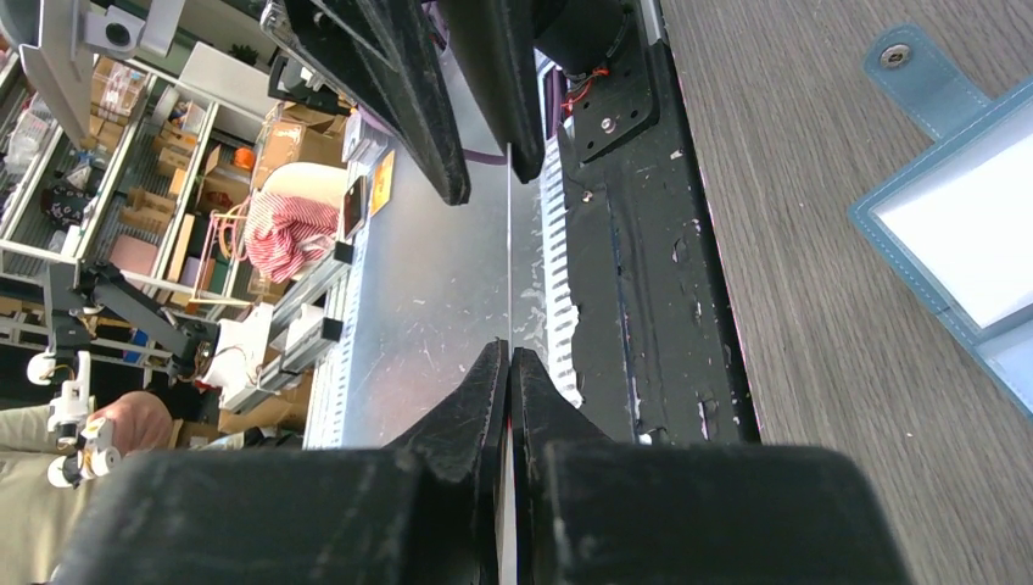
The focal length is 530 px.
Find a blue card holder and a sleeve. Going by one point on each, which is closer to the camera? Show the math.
Blue card holder: pixel (944, 218), depth ≈ 19.4 cm
Sleeve: pixel (23, 421), depth ≈ 161.8 cm
Depths: 19.4 < 161.8
Closer: blue card holder
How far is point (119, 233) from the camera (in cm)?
330.3
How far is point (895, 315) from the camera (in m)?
0.21
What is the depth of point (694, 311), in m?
0.29
